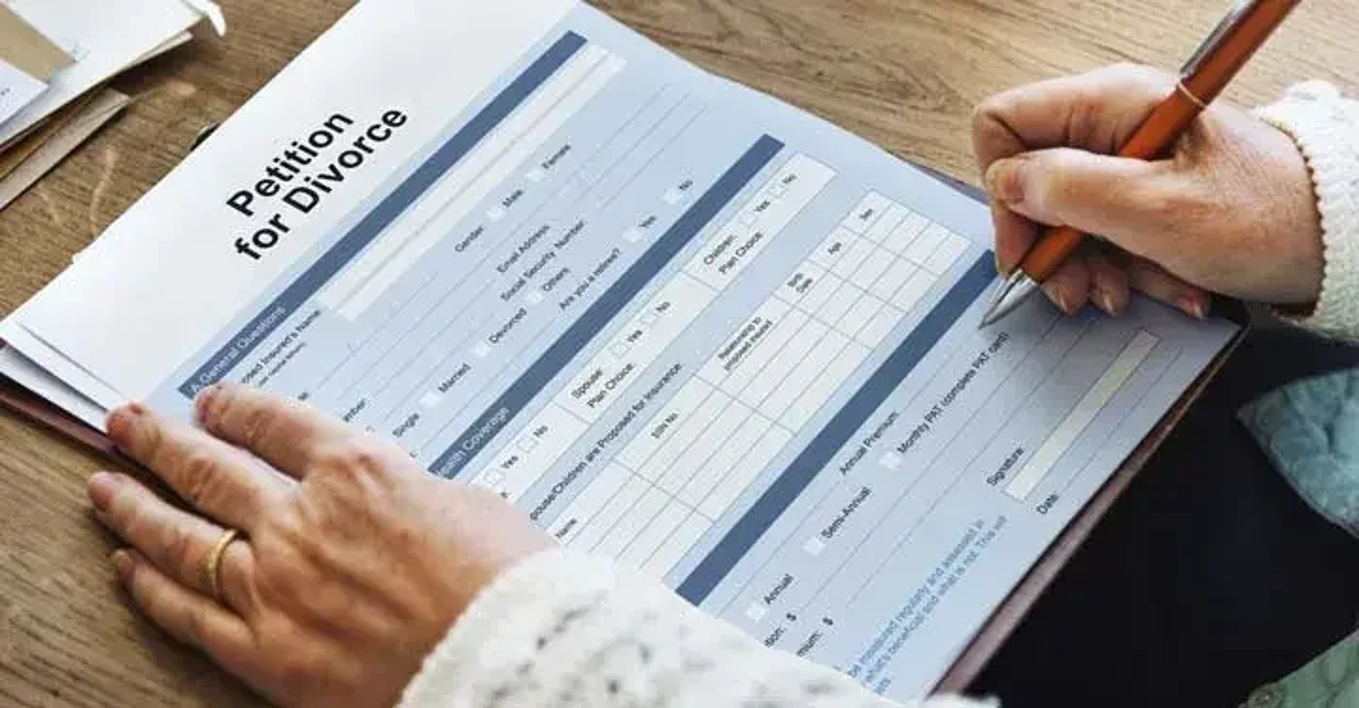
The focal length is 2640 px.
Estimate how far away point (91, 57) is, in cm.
70.1
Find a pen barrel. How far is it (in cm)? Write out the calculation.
Location: (1135, 148)
Endpoints: (1029, 276), (1188, 99)
Span in the image = sqrt((1188 - 1029)^2 + (276 - 99)^2) = 238 px
Actual span: about 5.8 cm
Depth = focal length * actual span / span in the image = 2640 * 5.8 / 238 = 64.3 cm
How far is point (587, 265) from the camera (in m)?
0.660
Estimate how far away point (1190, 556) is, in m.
0.722
